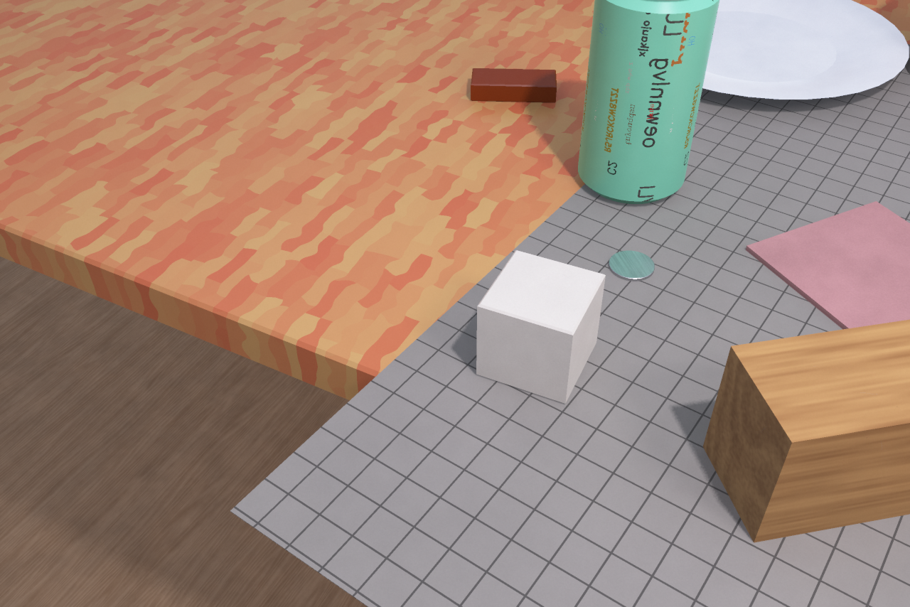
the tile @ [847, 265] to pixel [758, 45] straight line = 11 in
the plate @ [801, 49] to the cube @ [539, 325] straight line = 17 in
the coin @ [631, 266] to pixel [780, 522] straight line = 7 in
